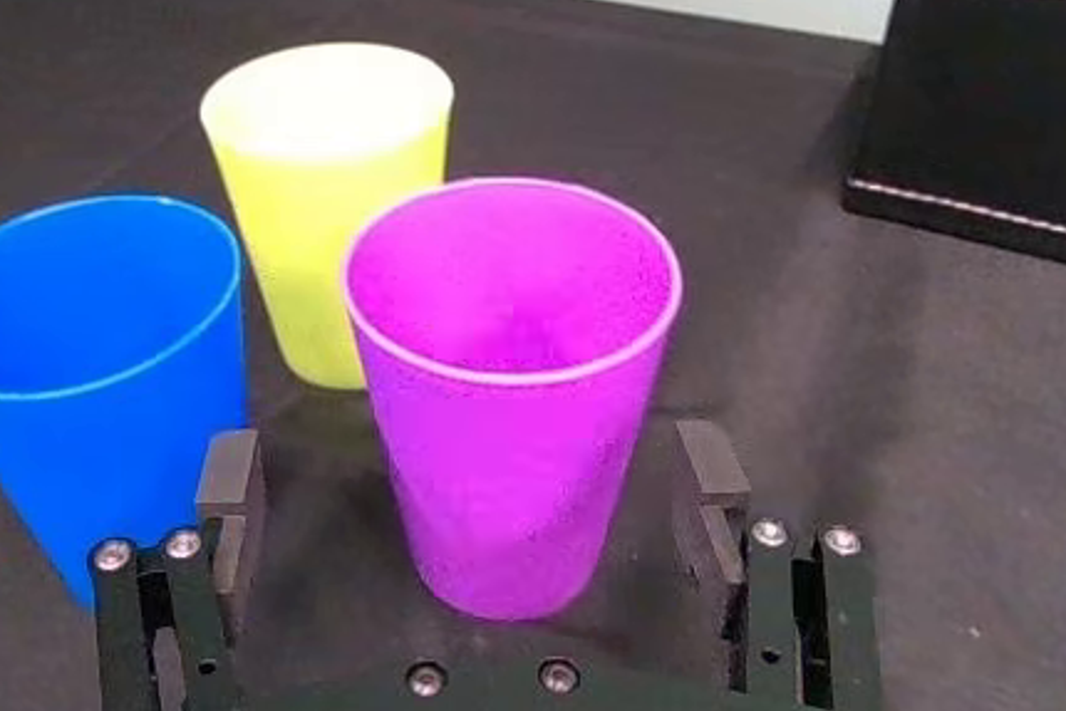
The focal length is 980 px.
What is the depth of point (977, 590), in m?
0.21
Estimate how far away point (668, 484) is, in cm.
24.3
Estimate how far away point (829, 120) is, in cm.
38.6
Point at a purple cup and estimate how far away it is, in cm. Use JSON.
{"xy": [514, 387], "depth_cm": 15.9}
